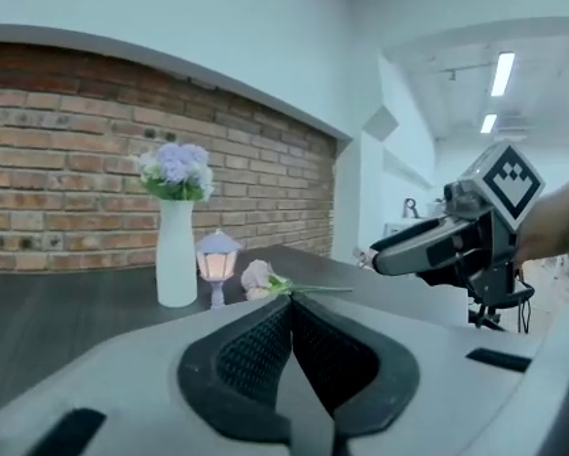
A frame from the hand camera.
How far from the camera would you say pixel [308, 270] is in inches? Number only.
26.9
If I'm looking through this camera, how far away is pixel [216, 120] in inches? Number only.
26.9
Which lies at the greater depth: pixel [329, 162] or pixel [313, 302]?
pixel [329, 162]
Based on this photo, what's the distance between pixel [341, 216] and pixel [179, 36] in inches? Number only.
49.6
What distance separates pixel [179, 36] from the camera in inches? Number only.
15.7
